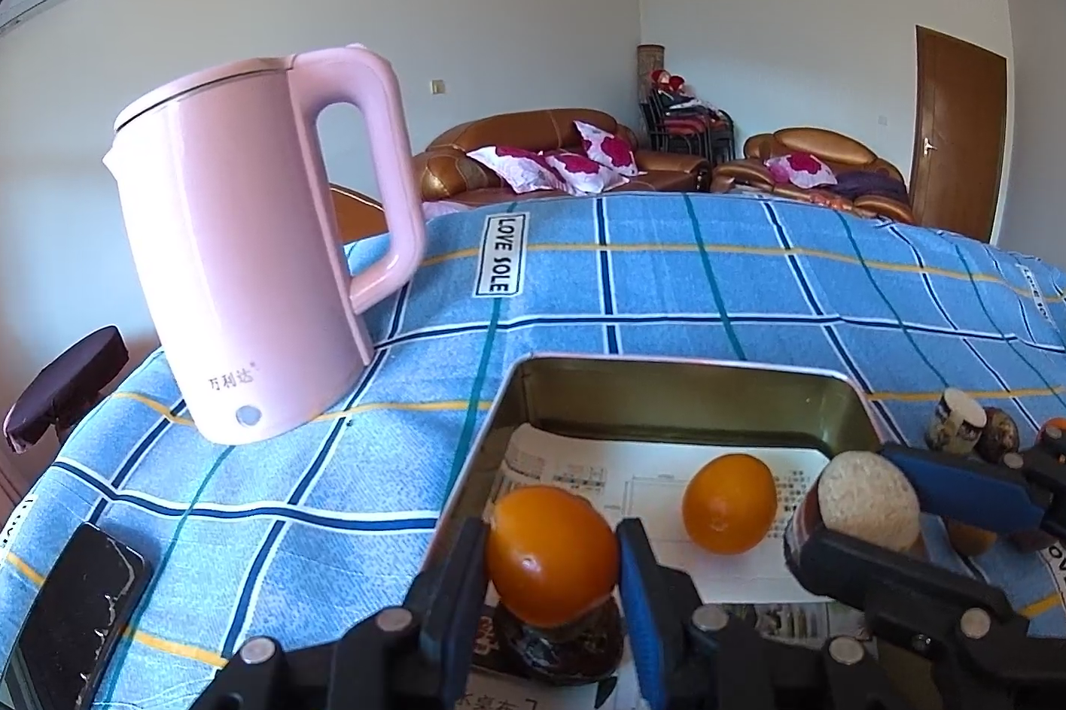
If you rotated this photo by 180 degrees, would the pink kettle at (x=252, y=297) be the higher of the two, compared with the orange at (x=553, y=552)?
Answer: no
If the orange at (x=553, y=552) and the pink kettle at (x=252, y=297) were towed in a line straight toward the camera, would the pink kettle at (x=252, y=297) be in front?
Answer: no
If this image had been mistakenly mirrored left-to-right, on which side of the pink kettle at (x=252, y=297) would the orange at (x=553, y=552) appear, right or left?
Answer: left
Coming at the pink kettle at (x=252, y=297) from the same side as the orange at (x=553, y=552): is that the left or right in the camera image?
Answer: right
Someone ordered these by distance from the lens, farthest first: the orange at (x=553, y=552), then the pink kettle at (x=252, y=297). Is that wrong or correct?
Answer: wrong
